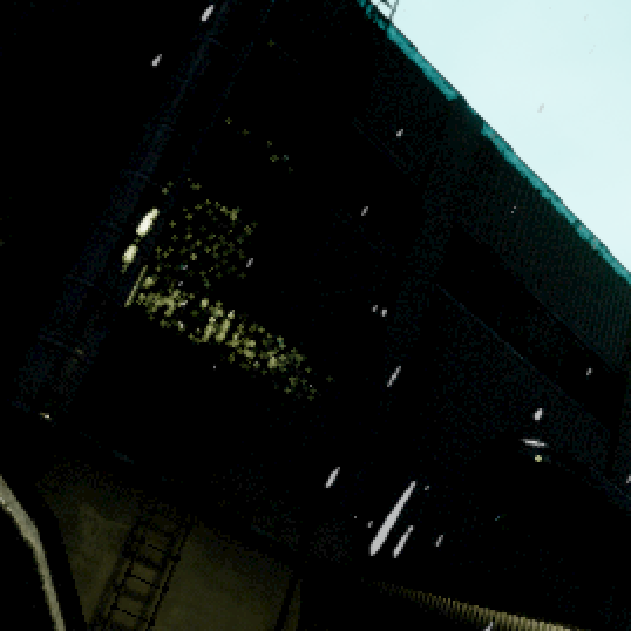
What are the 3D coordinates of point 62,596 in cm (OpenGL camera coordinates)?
(-67, -73, -192)

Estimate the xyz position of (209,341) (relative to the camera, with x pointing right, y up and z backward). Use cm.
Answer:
(-172, -39, -1172)

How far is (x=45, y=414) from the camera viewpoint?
8.26 m

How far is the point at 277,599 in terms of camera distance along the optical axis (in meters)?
12.1

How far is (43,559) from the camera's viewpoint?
6.10 feet

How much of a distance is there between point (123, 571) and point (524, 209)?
12.2 metres

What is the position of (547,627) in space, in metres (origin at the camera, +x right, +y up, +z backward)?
(2.63, -3.63, -9.44)

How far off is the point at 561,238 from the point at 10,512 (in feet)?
60.5

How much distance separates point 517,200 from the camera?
58.4 feet

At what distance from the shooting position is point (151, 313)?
11.0 meters

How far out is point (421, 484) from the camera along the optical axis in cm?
1460

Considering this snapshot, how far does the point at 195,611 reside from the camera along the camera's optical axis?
36.4 ft

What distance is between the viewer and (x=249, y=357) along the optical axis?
40.1ft

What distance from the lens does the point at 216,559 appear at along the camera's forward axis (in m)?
11.4
